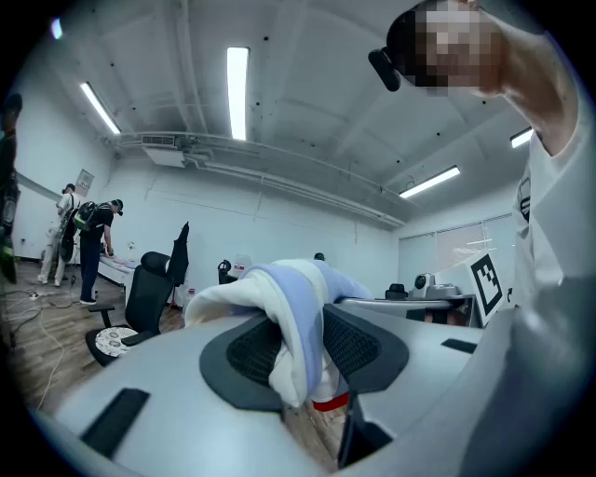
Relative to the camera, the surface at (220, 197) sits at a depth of 2.550 m.
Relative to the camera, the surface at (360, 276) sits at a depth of 3.083 m.
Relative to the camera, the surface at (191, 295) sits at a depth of 1.920 m.
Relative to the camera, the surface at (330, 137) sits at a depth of 2.340 m.
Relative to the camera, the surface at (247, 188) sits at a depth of 2.740 m.
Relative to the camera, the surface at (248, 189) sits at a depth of 2.739 m.
